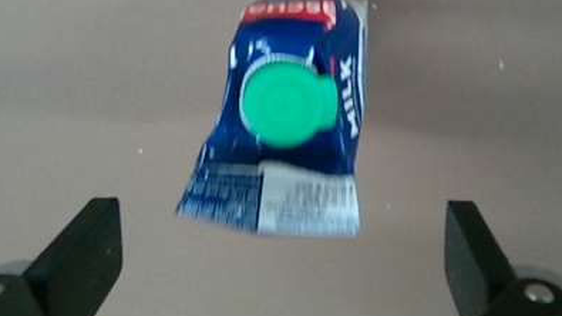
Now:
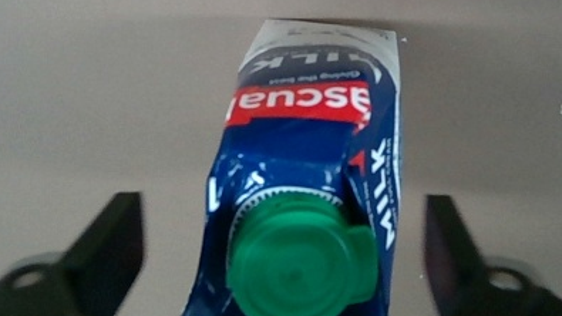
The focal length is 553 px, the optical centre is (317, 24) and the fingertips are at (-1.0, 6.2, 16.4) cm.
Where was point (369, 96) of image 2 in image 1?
[335, 8]
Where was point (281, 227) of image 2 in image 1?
[275, 77]
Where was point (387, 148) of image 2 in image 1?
[353, 65]
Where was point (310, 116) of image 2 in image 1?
[296, 17]
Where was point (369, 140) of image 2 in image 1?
[338, 50]
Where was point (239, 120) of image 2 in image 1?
[249, 18]
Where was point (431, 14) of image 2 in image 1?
out of view
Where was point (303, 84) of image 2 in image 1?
[291, 2]
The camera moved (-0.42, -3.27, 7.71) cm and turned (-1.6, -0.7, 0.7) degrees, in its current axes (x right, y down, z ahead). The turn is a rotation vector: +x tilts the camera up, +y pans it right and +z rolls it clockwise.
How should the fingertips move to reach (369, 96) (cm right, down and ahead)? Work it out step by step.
Same point in image 1: (335, 8)
Lens distortion: small
Without the rotation = (335, 8) rotated by (1.6, 0.7, -0.7) degrees = (342, -8)
Disparity in y = -8 − 96 = -104 px
Pixels from centre = -8 − 24 = -32 px
Depth = (focal length × move down − pixels from centre × move ahead) ÷ disparity = (553 × (-3.27) − (-32) × 7.71) ÷ (-104) = (-1808.31 − (-246.72)) ÷ (-104) = -1561.59 ÷ (-104) = 15.0 cm
Right of the camera = (x − centre x) × depth ÷ focal length = (369 − 317) × 15.0 ÷ 553 = 1.4 cm
Down from the camera = (y − centre y) × depth ÷ focal length = (96 − 24) × 15.0 ÷ 553 = 2.0 cm
From the fingertips = (right, down, depth) − fingertips = (1.4, 2.0, 15.0) − (-1.0, 6.2, 16.4) = (2.4, -4.2, -1.4) cm
Between the fingers? no
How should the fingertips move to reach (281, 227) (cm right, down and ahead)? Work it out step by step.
Same point in image 1: (275, 77)
Lens distortion: small
Without the rotation = (275, 77) rotated by (1.6, 0.7, -0.7) degrees = (282, 62)
Disparity in y = 62 − 227 = -165 px
Pixels from centre = 62 − 24 = 38 px
Depth = (focal length × move down − pixels from centre × move ahead) ÷ disparity = (553 × (-3.27) − 38 × 7.71) ÷ (-165) = (-1808.31 − 292.98) ÷ (-165) = -2101.29 ÷ (-165) = 12.7 cm
Right of the camera = (x − centre x) × depth ÷ focal length = (281 − 317) × 12.7 ÷ 553 = -0.8 cm
Down from the camera = (y − centre y) × depth ÷ focal length = (227 − 24) × 12.7 ÷ 553 = 4.7 cm
From the fingertips = (right, down, depth) − fingertips = (-0.8, 4.7, 12.7) − (-1.0, 6.2, 16.4) = (0.2, -1.5, -3.7) cm
Between the fingers? no
